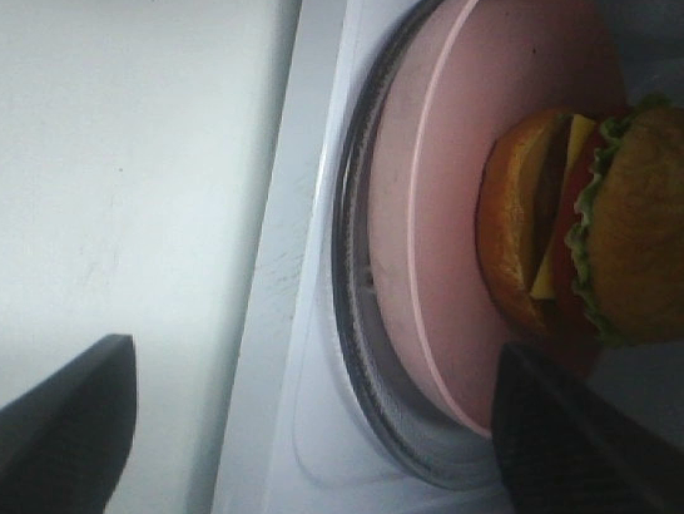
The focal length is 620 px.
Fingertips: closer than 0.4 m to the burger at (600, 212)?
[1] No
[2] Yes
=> [2] Yes
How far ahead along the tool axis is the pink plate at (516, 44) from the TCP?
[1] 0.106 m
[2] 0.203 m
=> [2] 0.203 m
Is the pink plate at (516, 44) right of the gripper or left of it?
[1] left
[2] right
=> [2] right
